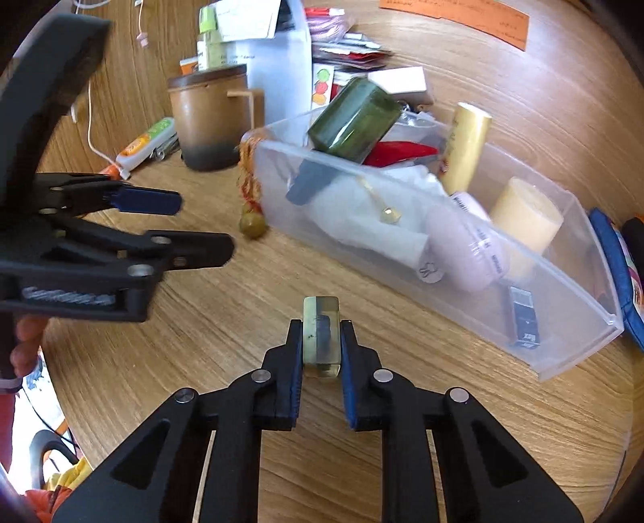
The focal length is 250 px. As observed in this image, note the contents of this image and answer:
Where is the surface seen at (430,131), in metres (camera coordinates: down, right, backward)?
(-0.135, 0.111, -0.202)

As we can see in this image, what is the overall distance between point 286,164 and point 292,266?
6.8 centimetres

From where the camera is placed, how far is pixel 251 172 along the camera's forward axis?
0.151m

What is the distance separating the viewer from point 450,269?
0.117 metres

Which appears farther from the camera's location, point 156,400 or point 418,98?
point 418,98

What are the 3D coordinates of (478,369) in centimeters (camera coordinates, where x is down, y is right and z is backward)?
(6.3, 10.0, -12.1)

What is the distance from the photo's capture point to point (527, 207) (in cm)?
11.7

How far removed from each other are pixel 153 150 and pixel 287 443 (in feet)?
1.192

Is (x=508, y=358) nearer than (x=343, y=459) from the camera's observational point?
No

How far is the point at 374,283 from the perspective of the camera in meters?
0.161

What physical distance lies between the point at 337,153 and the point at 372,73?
20.2cm

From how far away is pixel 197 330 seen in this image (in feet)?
0.437

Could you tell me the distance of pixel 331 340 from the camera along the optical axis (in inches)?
3.90

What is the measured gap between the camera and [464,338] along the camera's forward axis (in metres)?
0.136

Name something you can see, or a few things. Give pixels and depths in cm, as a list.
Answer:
- box [442,281]: 12.7 cm
- green jar [354,120]: 13.1 cm
- wooden desk [241,322]: 13.9 cm
- small translucent yellowish block [320,311]: 10.8 cm

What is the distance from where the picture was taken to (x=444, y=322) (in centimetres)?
14.3

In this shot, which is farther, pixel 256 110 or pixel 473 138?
pixel 256 110

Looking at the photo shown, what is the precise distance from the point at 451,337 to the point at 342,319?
7.2 centimetres
